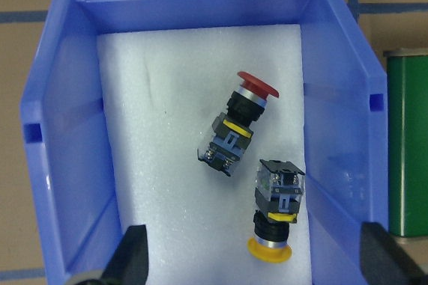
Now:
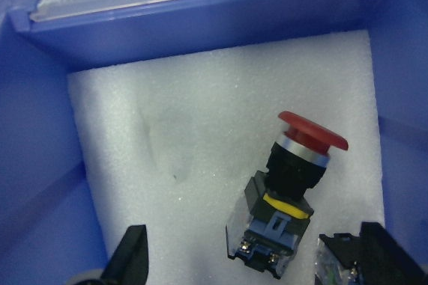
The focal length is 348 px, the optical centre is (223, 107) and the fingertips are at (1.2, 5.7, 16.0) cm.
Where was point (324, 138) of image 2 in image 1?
[265, 88]
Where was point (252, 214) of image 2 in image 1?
[215, 132]
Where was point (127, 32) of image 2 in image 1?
[144, 9]
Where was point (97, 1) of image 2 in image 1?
out of view
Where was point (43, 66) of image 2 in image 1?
[85, 28]
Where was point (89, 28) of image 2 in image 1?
[121, 4]
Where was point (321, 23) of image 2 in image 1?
[269, 17]
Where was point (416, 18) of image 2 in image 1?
[324, 19]
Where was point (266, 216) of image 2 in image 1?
[224, 134]
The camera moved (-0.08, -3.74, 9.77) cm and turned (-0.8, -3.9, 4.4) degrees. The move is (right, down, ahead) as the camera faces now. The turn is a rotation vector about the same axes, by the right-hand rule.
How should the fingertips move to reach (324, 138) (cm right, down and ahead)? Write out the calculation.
In image 1: (265, 88)
Lens distortion: small
Without the rotation = (265, 88) rotated by (0.8, 3.9, -4.4) degrees = (288, 79)
Parallax in y = 79 - 138 = -59 px
Pixels from centre = 79 - 107 = -28 px
Depth = (focal length · move down - pixels from centre · move ahead) / parallax = (348 · (-3.74) - (-28) · 9.77) / (-59) = (-1301.52 - (-273.56)) / (-59) = -1027.96 / (-59) = 17.4 cm
Right of the camera = (x - centre x) · depth / focal length = (324 - 223) · 17.4 / 348 = 5.0 cm
Down from the camera = (y - centre y) · depth / focal length = (138 - 107) · 17.4 / 348 = 1.6 cm
From the fingertips = (right, down, depth) - fingertips = (5.0, 1.6, 17.4) - (1.2, 5.7, 16.0) = (3.8, -4.1, 1.4) cm
Between the fingers? no
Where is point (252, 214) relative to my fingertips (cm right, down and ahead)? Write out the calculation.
In image 1: (215, 132)
Lens distortion: small
Without the rotation = (215, 132) rotated by (0.8, 3.9, -4.4) degrees = (240, 127)
Parallax in y = 127 - 214 = -87 px
Pixels from centre = 127 - 107 = 20 px
Depth = (focal length · move down - pixels from centre · move ahead) / parallax = (348 · (-3.74) - 20 · 9.77) / (-87) = (-1301.52 - 195.4) / (-87) = -1496.92 / (-87) = 17.2 cm
Right of the camera = (x - centre x) · depth / focal length = (252 - 223) · 17.2 / 348 = 1.4 cm
Down from the camera = (y - centre y) · depth / focal length = (214 - 107) · 17.2 / 348 = 5.3 cm
From the fingertips = (right, down, depth) - fingertips = (1.4, 5.3, 17.2) - (1.2, 5.7, 16.0) = (0.2, -0.4, 1.2) cm
Between the fingers? maybe
